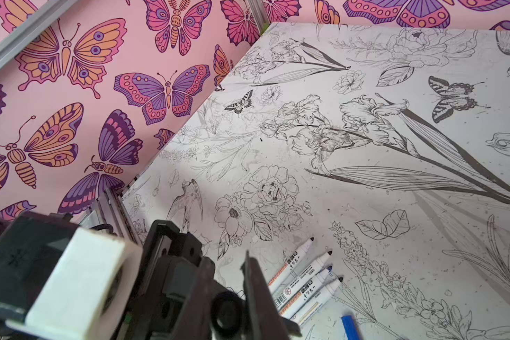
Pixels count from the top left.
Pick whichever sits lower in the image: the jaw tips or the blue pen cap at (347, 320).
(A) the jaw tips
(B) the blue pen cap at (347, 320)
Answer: B
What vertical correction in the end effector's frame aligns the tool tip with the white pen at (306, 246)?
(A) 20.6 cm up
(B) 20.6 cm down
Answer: B
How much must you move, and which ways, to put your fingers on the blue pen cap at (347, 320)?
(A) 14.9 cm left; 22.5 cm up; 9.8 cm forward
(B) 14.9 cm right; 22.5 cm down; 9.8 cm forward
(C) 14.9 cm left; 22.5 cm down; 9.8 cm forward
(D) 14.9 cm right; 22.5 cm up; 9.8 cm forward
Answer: B
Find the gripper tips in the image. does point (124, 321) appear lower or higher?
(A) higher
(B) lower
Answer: B
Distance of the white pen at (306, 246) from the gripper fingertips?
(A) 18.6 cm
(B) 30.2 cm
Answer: B
